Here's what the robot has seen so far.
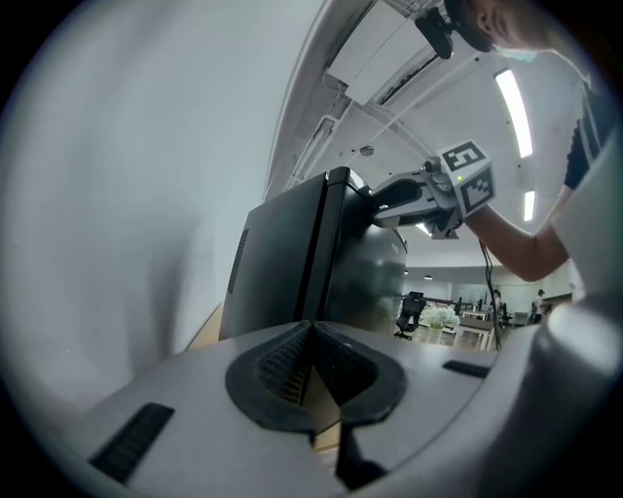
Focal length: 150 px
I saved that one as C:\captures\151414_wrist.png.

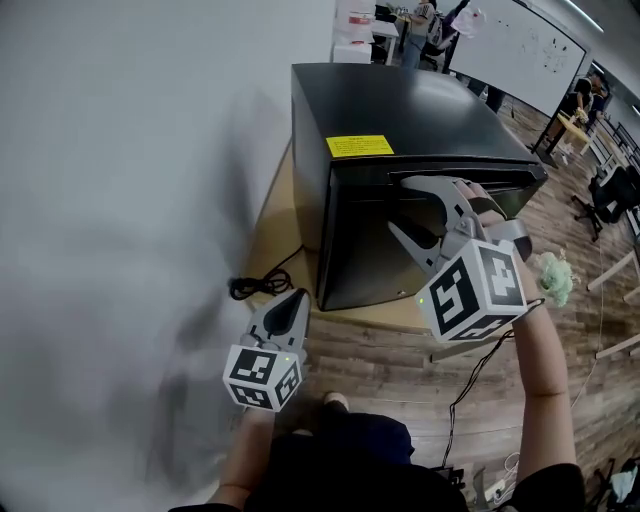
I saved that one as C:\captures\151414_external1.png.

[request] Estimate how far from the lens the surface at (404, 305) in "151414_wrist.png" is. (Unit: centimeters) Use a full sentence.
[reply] The photo places the surface at (404, 305) in "151414_wrist.png" at a depth of 268.0 centimetres.
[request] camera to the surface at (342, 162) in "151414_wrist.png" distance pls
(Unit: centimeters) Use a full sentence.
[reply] Seen from the camera, the surface at (342, 162) in "151414_wrist.png" lies at a depth of 313.0 centimetres.
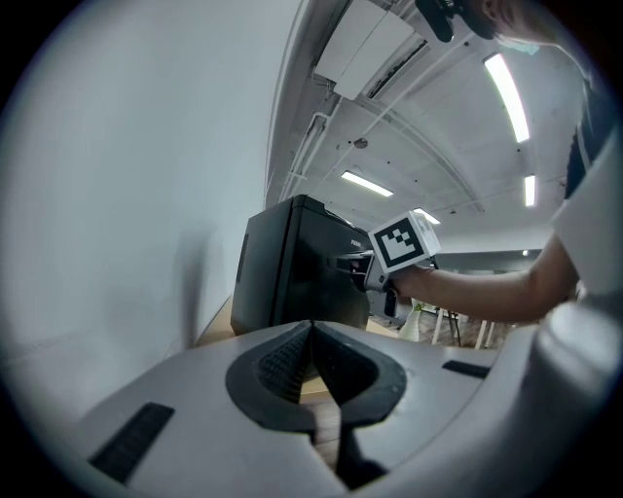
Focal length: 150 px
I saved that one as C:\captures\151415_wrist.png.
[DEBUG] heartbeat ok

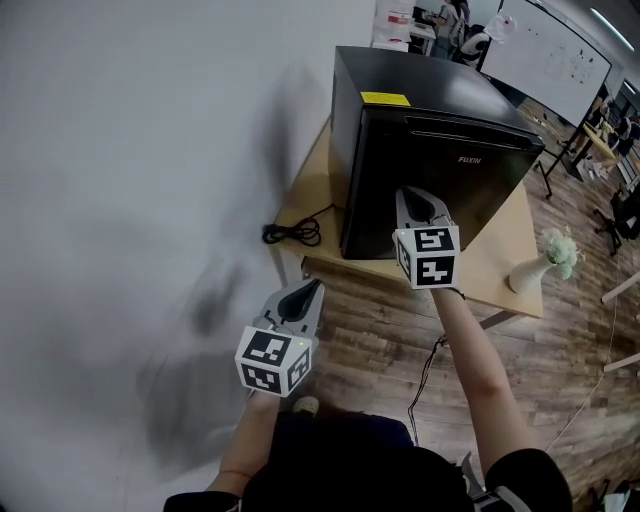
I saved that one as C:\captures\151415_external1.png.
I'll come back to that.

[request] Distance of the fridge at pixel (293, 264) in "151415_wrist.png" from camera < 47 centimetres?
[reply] yes
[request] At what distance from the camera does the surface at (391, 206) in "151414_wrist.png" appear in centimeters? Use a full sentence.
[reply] The camera sees the surface at (391, 206) in "151414_wrist.png" at a depth of 20.4 centimetres.
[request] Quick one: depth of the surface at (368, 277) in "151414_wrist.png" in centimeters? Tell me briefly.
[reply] The depth of the surface at (368, 277) in "151414_wrist.png" is 22.6 centimetres.
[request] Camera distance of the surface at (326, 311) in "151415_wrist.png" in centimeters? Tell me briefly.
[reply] The depth at the surface at (326, 311) in "151415_wrist.png" is 36.9 centimetres.
